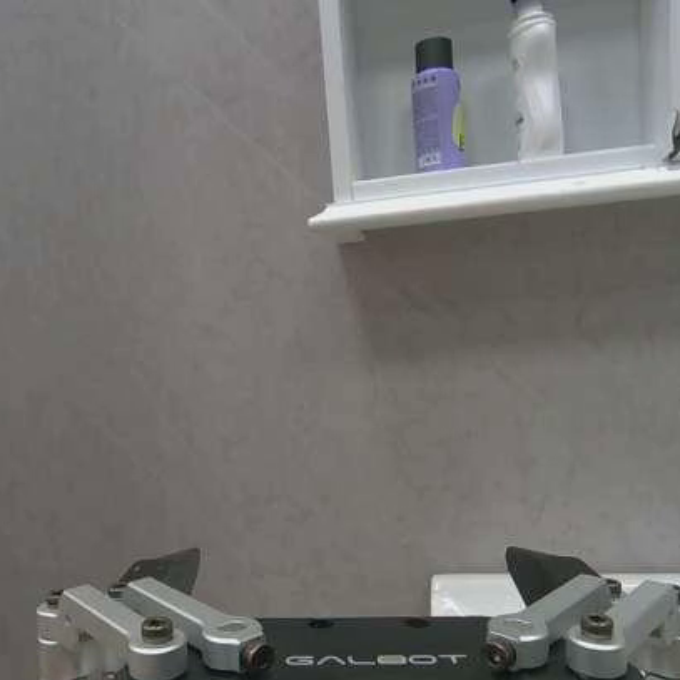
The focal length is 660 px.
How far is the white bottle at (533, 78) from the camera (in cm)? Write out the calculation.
Real size ≈ 3.6 cm
Edge pixels: (515, 80), (559, 77)
Apparent size = sqrt((559 - 515)^2 + (80 - 77)^2) = 44 px
Depth = focal length * real size / apparent size = 660 * 3.6 / 44 = 54.0 cm
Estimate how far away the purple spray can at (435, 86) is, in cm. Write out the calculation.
Real size ≈ 11.6 cm
Edge pixels: (432, 39), (442, 169)
Apparent size = sqrt((442 - 432)^2 + (169 - 39)^2) = 130 px
Depth = focal length * real size / apparent size = 660 * 11.6 / 130 = 58.9 cm
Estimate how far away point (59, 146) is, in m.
0.736
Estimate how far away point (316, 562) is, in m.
0.751
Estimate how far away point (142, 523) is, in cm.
79.1
